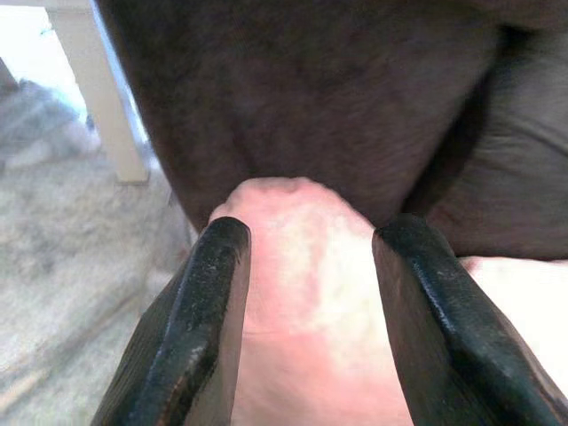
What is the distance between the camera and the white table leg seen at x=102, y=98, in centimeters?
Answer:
48.6
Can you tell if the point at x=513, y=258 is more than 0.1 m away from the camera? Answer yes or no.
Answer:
Yes.
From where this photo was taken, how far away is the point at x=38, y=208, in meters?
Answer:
0.587
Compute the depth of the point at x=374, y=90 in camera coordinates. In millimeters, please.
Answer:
204
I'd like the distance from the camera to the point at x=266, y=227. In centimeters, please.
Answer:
23.2
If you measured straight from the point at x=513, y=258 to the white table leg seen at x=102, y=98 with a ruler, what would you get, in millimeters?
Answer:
514
